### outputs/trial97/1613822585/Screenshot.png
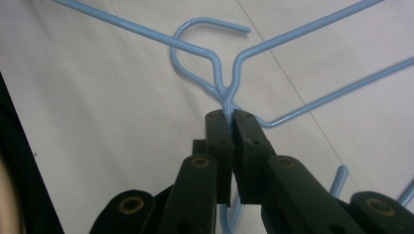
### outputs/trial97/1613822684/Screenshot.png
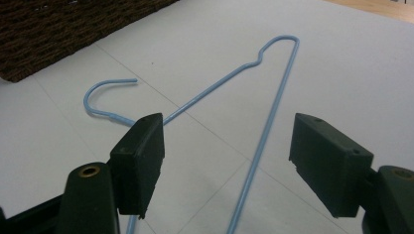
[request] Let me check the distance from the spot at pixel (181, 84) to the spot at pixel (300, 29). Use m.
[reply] 0.185m.
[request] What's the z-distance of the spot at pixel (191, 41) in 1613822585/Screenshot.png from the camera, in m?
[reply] 0.172m.
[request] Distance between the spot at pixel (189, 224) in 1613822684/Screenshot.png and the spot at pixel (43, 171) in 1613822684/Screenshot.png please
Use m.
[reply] 0.146m.
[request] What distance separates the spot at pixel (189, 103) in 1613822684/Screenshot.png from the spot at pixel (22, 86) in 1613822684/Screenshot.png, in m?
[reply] 0.225m.
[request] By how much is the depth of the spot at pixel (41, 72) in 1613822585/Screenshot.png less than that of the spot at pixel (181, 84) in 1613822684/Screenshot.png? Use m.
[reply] 0.077m.
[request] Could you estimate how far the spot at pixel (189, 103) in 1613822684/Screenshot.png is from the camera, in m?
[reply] 0.232m.
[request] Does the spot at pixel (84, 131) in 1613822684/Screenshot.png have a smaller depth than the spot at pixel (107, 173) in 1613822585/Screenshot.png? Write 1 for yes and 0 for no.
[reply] 0
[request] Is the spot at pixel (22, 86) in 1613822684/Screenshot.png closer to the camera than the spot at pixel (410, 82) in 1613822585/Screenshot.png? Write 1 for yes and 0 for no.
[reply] 0
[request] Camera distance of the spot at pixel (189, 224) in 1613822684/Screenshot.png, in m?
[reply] 0.159m.
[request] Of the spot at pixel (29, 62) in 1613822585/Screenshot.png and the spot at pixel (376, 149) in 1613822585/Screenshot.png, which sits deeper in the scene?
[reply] The spot at pixel (29, 62) in 1613822585/Screenshot.png.
